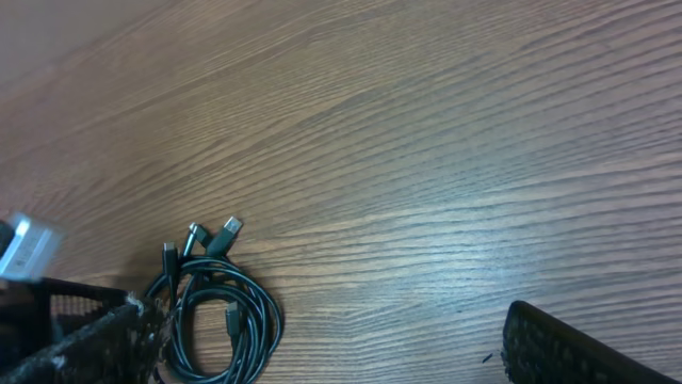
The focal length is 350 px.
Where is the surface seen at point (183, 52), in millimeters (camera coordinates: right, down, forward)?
(-201, -179, 448)

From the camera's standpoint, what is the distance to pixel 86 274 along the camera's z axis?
1.274 ft

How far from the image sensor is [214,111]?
393 millimetres

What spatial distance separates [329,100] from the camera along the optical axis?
0.339 m

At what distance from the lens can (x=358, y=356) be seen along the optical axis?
25.8cm

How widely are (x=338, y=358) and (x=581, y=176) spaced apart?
0.221m

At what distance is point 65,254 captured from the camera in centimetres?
41.2

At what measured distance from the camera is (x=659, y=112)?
235mm

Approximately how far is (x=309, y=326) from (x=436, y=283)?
0.107 metres

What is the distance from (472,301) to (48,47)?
707 millimetres

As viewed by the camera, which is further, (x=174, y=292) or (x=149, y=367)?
(x=174, y=292)

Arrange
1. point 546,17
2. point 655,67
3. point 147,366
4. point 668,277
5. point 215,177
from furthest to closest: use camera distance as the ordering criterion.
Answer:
point 215,177, point 546,17, point 655,67, point 668,277, point 147,366

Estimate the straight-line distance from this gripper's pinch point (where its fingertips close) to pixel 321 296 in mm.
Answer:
195

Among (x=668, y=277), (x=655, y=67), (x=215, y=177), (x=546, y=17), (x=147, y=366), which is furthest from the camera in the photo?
(x=215, y=177)

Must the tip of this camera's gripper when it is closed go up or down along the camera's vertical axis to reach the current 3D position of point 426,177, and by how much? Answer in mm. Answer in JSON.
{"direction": "up", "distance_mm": 45}

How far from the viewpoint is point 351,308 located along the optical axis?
27.1 cm

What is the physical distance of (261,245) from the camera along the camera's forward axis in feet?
1.042

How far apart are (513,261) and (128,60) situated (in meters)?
0.543

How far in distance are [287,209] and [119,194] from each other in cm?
23.2

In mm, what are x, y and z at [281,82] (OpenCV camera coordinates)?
(-60, -115, 370)

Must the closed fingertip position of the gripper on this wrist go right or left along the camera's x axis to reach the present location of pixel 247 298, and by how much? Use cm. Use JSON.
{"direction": "left", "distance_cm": 7.6}

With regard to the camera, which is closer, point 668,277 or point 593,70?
point 668,277

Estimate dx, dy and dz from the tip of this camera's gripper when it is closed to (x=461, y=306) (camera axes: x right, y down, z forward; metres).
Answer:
(0.088, 0.047, 0.149)

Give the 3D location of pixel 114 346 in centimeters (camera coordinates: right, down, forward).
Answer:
(-4.8, 3.3, 7.3)

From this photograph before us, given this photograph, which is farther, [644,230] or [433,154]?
[433,154]

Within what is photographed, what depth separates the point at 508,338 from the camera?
0.094 m

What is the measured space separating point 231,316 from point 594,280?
0.268 metres
